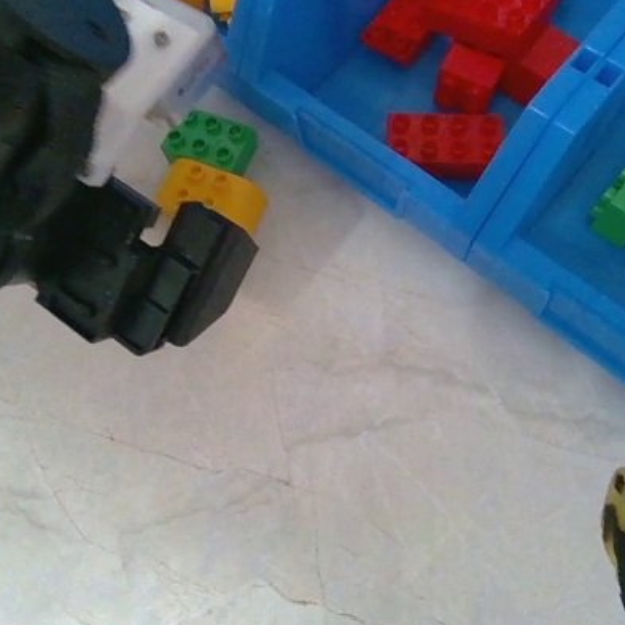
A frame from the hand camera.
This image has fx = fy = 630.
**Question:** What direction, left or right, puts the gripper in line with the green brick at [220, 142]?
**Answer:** Left.

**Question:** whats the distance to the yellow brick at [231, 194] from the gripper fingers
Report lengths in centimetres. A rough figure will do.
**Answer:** 27 cm.

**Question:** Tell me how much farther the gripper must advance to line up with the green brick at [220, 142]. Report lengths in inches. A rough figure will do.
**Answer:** 12 in.

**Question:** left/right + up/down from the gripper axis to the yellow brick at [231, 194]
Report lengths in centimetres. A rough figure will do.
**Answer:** 3 cm left; 5 cm down.

